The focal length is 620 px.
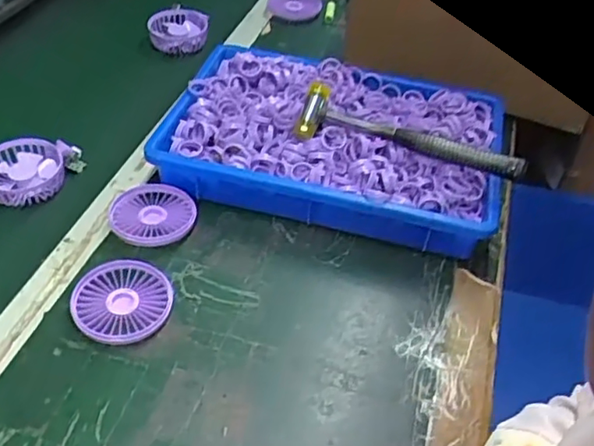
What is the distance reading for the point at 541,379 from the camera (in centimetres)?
115.6

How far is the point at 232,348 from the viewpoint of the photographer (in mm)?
551

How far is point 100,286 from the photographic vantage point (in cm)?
57.6

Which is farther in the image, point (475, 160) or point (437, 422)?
point (475, 160)

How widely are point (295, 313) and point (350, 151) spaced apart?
18.7 centimetres

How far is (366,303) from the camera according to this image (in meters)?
0.60

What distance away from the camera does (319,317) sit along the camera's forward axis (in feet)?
1.91

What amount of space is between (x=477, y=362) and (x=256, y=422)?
0.686ft

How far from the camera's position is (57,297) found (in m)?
0.58

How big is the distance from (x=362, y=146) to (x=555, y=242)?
602mm

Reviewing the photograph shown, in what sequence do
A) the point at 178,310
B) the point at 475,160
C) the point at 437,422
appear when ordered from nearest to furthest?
the point at 437,422
the point at 178,310
the point at 475,160

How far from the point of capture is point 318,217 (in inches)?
25.59

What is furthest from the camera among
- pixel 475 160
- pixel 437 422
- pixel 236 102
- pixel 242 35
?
pixel 242 35

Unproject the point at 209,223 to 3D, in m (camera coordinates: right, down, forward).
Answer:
(-0.093, 0.000, 0.653)

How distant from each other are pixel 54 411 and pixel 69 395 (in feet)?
0.05

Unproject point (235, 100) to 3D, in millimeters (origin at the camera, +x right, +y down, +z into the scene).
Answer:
(-72, -143, 721)

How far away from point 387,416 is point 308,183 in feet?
0.79

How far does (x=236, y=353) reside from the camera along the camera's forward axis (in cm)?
54.8

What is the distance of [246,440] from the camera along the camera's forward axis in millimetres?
490

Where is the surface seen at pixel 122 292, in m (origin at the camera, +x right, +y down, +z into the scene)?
(-0.160, 0.064, 0.565)

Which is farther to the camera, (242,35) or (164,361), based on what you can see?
(242,35)

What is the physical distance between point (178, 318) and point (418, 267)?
252 millimetres
